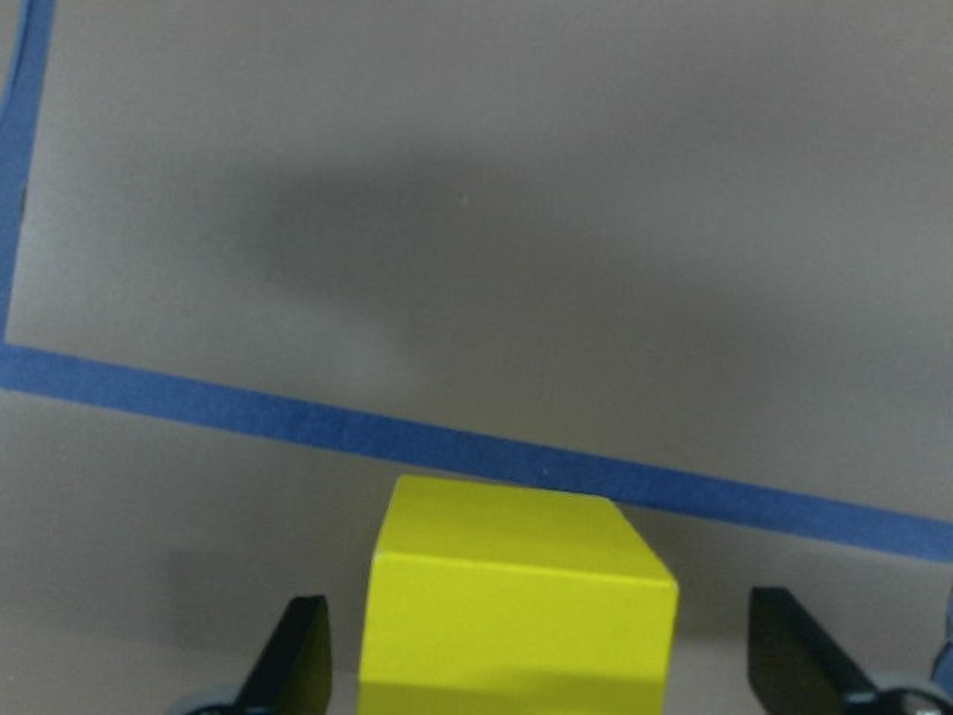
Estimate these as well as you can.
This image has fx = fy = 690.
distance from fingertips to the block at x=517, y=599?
About 55mm.
